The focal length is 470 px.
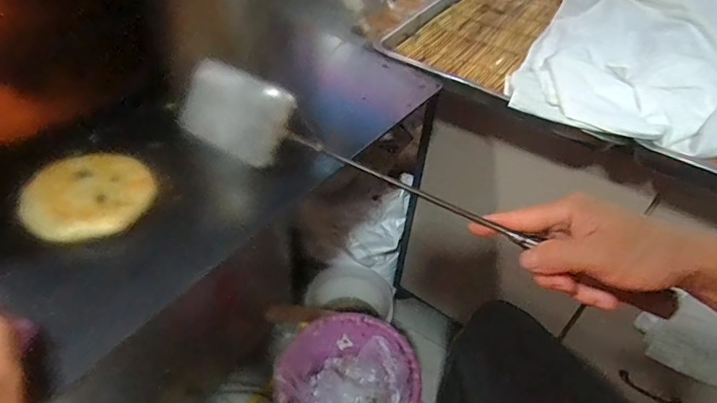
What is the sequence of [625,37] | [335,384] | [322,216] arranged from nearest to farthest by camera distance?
1. [625,37]
2. [335,384]
3. [322,216]

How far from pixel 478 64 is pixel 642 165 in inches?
11.57

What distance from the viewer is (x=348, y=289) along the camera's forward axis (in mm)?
1216

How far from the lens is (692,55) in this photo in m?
0.677

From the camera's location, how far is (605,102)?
2.020 feet

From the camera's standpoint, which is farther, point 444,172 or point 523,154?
point 444,172

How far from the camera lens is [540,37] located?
834mm

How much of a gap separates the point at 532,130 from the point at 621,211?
0.328 metres

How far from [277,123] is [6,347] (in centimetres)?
26.2

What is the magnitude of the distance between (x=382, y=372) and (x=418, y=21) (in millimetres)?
664

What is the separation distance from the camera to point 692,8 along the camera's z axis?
82.9 cm

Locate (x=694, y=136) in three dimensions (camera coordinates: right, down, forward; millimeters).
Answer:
(411, -80, 577)

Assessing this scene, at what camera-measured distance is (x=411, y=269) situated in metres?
1.173

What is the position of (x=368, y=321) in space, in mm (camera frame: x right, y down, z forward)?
(20, 248, 977)

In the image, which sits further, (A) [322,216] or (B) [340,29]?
(A) [322,216]

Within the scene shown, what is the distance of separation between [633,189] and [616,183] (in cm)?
2.6

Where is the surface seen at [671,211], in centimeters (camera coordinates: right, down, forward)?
(47.8, 1.6, 72.3)

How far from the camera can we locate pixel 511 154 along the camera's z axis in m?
0.825

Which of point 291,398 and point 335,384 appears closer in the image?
point 291,398

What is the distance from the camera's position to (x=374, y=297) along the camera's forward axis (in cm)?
122.8

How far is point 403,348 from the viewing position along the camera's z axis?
3.063 feet

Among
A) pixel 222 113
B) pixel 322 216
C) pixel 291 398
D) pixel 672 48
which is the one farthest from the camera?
pixel 322 216

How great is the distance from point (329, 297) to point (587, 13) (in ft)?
2.794
